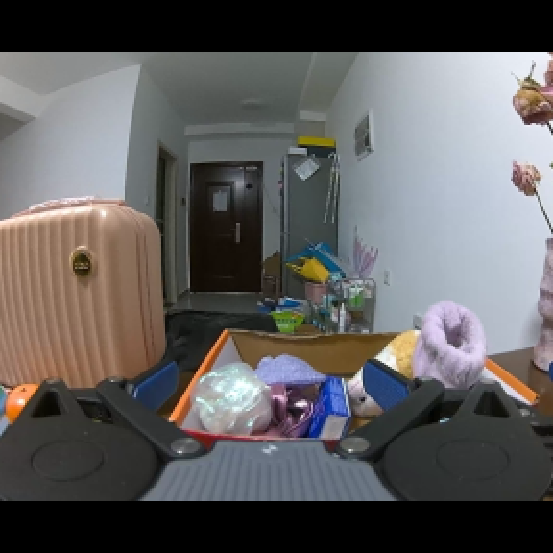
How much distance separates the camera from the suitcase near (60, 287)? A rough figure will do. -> ~24 cm
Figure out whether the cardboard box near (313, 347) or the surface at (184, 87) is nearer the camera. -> the cardboard box near (313, 347)
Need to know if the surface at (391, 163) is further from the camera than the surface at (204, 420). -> yes
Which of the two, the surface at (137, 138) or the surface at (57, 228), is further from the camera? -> the surface at (137, 138)
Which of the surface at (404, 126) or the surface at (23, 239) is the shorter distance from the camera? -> the surface at (23, 239)
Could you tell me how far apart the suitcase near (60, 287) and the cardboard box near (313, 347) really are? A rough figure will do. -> ~33 cm
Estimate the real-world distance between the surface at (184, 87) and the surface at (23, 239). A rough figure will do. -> ~346 cm
